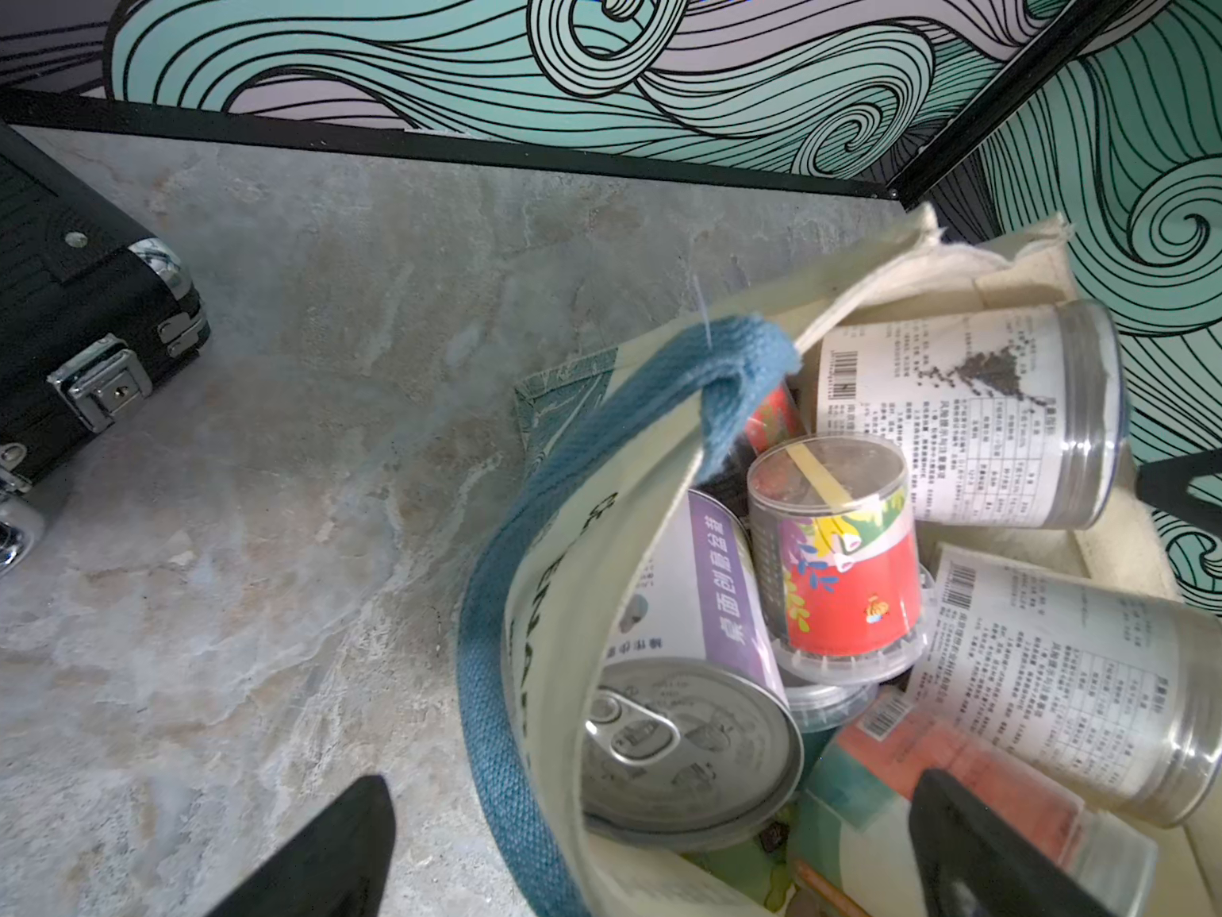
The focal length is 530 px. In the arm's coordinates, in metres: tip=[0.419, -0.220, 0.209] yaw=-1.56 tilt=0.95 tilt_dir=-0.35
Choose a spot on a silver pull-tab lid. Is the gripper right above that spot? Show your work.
Silver pull-tab lid: pixel (683, 752)
Spot straight below the gripper: (470, 751)
Offset right in the image ≈ 0.033 m
Offset up in the image ≈ 0.004 m
Image right, in the arm's axes = (cos(yaw), sin(yaw)) = (cos(-1.56), sin(-1.56)) = (0.011, -1.000)
Image up, in the arm's axes = (-sin(yaw), cos(yaw)) = (1.000, 0.011)
Move = offset right · image right + offset up · image up = 0.033 · (0.011, -1.000) + 0.004 · (1.000, 0.011) = (0.004, -0.033) m
New position = tip + move = (0.419, -0.220) + (0.004, -0.033) = (0.423, -0.253) m
Distance to move = √(0.004² + (-0.033)²) = 0.033 m
Lined up (within 0.02 m)? 0.033 ≥ 0.02, so no
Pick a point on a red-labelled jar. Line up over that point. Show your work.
Red-labelled jar: pixel (839, 568)
Spot straight below the gripper: (470, 751)
Offset right in the image ≈ 0.087 m
Offset up in the image ≈ 0.055 m
Image right, in the arm's axes = (cos(yaw), sin(yaw)) = (cos(-1.56), sin(-1.56)) = (0.011, -1.000)
Image up, in the arm's axes = (-sin(yaw), cos(yaw)) = (1.000, 0.011)
Move = offset right · image right + offset up · image up = 0.087 · (0.011, -1.000) + 0.055 · (1.000, 0.011) = (0.056, -0.086) m
New position = tip + move = (0.419, -0.220) + (0.056, -0.086) = (0.475, -0.306) m
Distance to move = √(0.056² + (-0.086)²) = 0.103 m
Lined up before moving (within 0.02 m)? 0.103 ≥ 0.02, so no
